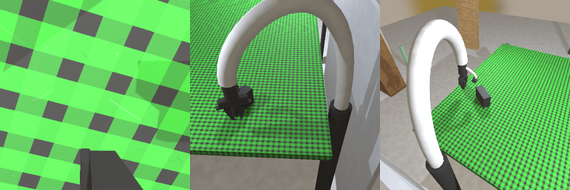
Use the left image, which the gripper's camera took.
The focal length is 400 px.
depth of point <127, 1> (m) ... 0.14
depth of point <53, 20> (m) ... 0.14
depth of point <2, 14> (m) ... 0.14
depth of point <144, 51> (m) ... 0.15
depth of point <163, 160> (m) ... 0.18
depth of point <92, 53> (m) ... 0.15
